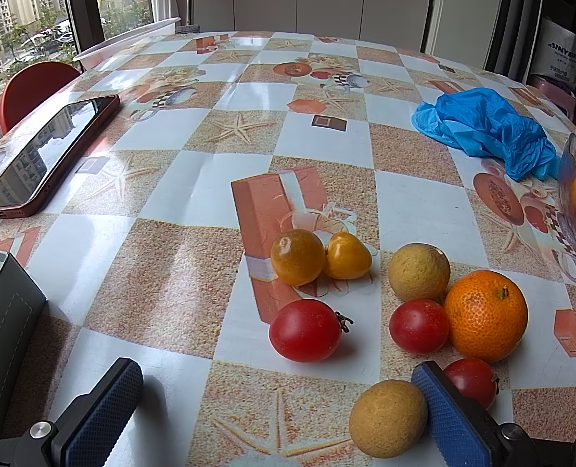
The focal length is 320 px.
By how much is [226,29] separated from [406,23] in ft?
2.73

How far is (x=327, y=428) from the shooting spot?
98 mm

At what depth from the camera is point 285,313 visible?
10.8 centimetres

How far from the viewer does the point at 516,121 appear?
209 millimetres

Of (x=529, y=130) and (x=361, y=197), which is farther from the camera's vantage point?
(x=529, y=130)

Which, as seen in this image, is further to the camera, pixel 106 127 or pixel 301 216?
pixel 106 127

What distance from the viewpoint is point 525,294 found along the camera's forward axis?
0.14 meters

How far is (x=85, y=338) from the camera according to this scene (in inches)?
4.52

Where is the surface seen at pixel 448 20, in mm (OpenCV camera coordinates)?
(686, -931, 1028)

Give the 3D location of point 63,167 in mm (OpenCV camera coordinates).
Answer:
(-166, -54, 195)

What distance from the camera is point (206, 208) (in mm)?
169

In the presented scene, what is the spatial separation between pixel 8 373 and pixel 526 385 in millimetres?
236

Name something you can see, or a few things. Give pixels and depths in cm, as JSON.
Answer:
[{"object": "bench", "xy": [179, 279], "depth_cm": 13.8}, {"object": "tan round fruit", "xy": [387, 418], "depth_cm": 8.2}, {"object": "bigger red tomato", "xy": [306, 331], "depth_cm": 10.3}, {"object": "large loose orange", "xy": [486, 316], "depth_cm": 10.1}, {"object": "red case", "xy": [51, 157], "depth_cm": 19.7}, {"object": "small red tomato", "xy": [473, 381], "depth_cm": 9.1}]

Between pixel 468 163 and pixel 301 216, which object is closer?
pixel 301 216

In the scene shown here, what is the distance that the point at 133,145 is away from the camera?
0.21m

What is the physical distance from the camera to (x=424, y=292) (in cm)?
12.0

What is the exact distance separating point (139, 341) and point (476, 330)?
133 millimetres

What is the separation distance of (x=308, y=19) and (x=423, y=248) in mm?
1505
